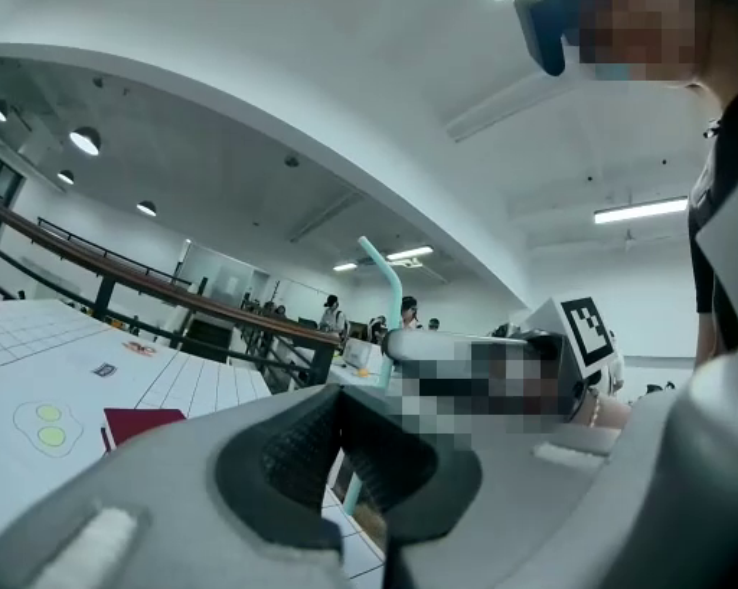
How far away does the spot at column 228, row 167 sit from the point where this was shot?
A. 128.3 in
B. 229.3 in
A
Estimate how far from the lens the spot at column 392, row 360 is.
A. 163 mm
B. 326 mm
A
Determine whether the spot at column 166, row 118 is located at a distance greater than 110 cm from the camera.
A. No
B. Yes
B
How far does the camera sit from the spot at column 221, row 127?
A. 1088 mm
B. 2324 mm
B
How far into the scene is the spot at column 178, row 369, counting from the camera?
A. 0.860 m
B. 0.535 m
B
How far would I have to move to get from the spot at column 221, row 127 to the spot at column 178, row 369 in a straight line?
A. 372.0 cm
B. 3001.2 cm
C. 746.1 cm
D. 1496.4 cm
A
